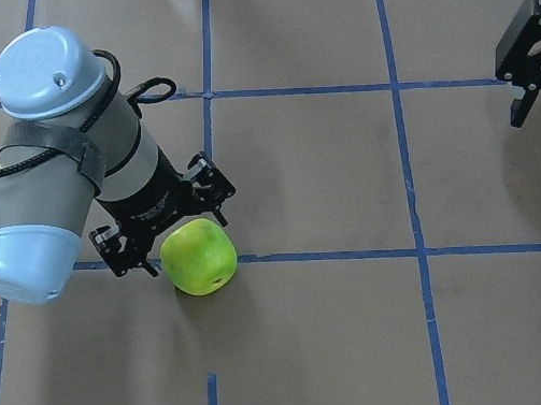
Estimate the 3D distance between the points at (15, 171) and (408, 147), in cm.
57.4
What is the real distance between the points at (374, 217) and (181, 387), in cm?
30.8
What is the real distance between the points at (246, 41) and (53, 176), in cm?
57.3
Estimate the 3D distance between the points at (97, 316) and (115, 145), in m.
0.318
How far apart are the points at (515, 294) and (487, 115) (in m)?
0.245
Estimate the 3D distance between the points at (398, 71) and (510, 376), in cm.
42.2
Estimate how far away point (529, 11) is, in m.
0.474
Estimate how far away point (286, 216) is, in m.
0.903
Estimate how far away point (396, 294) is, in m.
0.855
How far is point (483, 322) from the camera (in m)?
0.835
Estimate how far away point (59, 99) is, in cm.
52.7
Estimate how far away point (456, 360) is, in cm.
82.3
